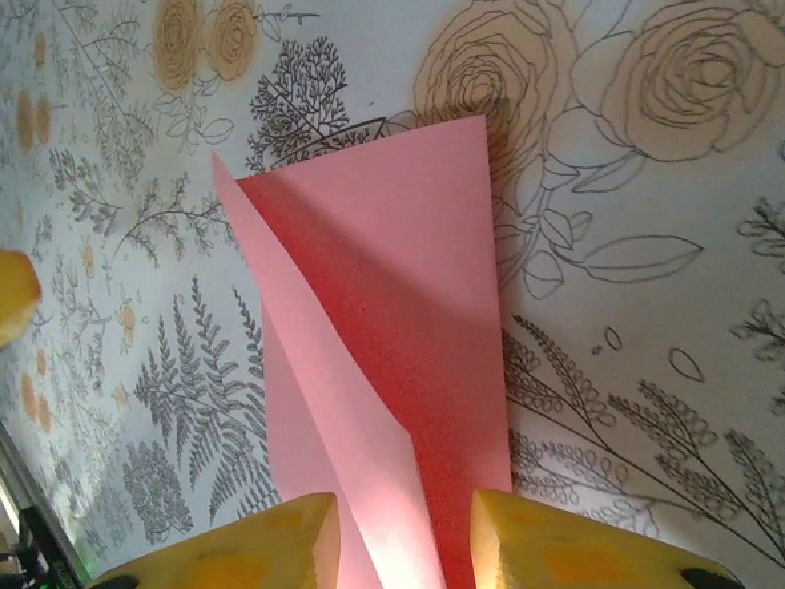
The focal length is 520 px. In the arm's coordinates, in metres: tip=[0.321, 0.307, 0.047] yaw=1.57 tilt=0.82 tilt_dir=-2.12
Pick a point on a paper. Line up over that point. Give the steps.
Paper: pixel (366, 239)
Going straight down, the gripper lands at: (494, 472)
Gap right in the image ≈ -0.030 m
Gap up in the image ≈ 0.054 m
Image right, in the arm's axes = (cos(yaw), sin(yaw)) = (cos(1.57), sin(1.57)) = (0.001, 1.000)
Image up, in the arm's axes = (-sin(yaw), cos(yaw)) = (-1.000, 0.001)
Move = gap right × image right + gap up × image up = -0.030 × (0.001, 1.000) + 0.054 × (-1.000, 0.001) = (-0.054, -0.030) m
Target = tip + move = (0.321, 0.307) + (-0.054, -0.030) = (0.267, 0.277) m
Length of the move = √((-0.054)² + (-0.030)²) = 0.062 m
Already lined up (within 0.02 m)? 0.062 ≥ 0.02, so no
